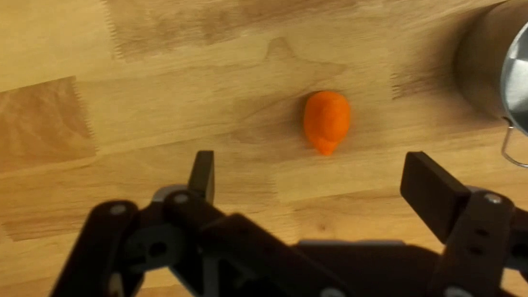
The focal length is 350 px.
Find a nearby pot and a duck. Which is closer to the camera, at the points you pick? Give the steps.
Nearby pot: pixel (486, 66), depth ≈ 22.9 cm
Duck: pixel (327, 120), depth ≈ 25.8 cm
Comparison: 22.9 < 25.8
Closer: nearby pot
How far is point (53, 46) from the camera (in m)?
0.30
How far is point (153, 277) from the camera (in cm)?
36.3
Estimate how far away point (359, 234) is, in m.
0.32
